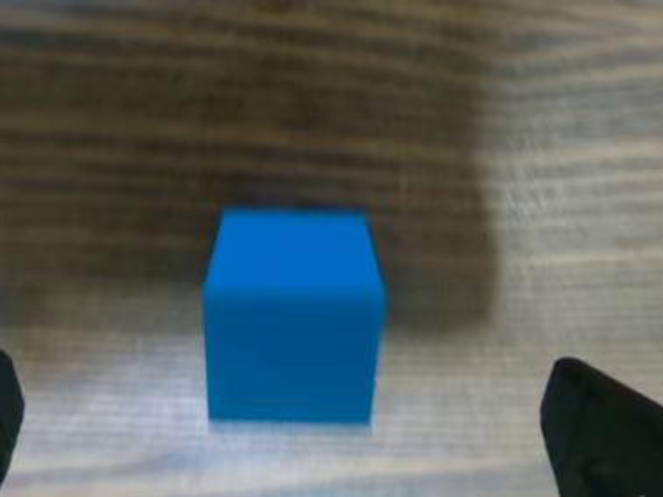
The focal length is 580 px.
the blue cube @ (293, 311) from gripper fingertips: 0.9 inches
